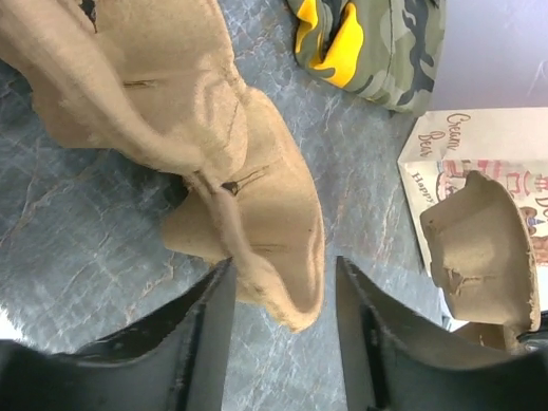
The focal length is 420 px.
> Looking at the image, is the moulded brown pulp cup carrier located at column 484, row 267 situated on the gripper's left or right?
right
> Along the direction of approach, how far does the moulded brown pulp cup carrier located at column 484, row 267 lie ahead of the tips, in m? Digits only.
0.052
